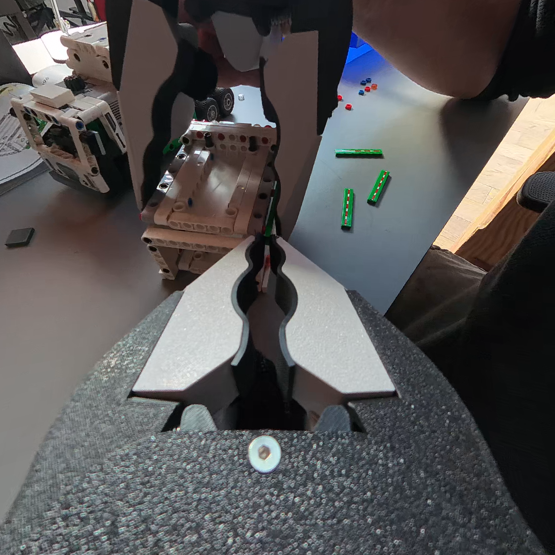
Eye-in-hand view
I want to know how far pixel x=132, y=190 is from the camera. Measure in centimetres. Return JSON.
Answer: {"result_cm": 24.5}
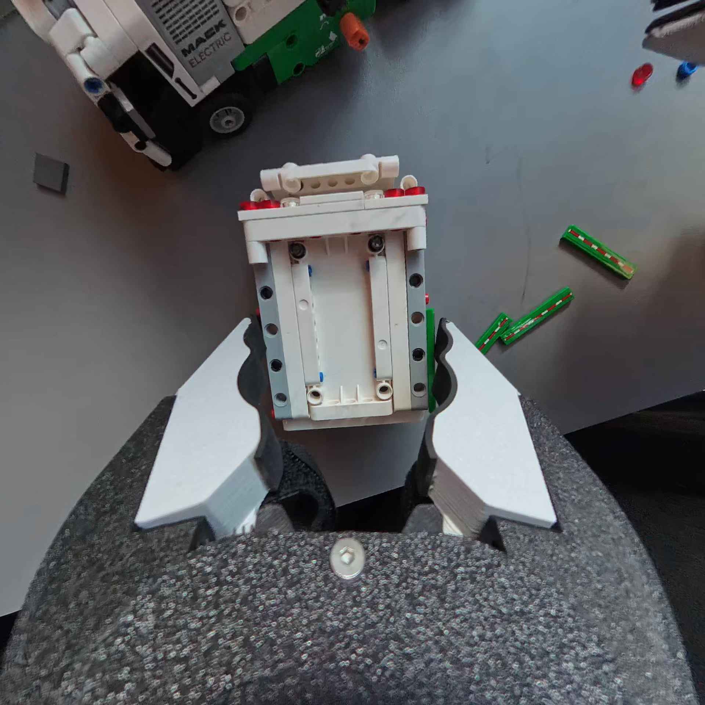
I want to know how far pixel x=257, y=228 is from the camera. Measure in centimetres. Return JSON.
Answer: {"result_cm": 11.5}
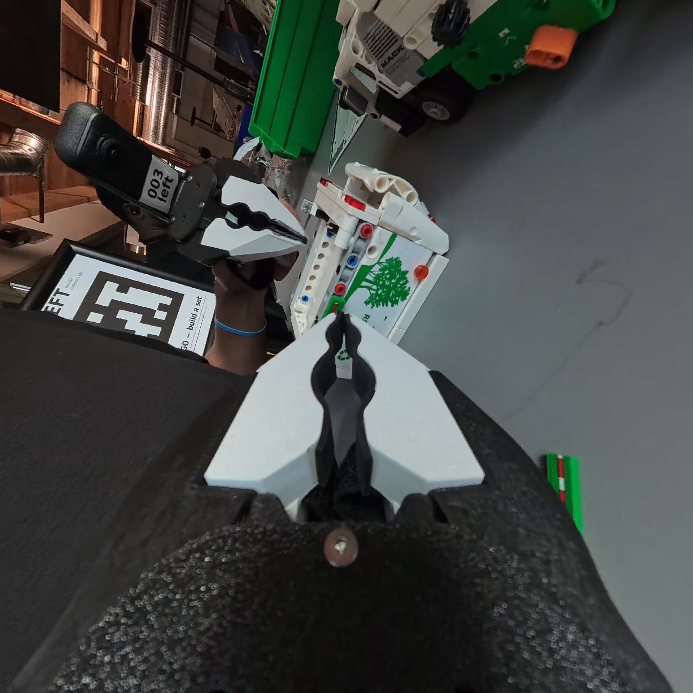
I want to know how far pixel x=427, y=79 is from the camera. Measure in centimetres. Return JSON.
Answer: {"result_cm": 16.3}
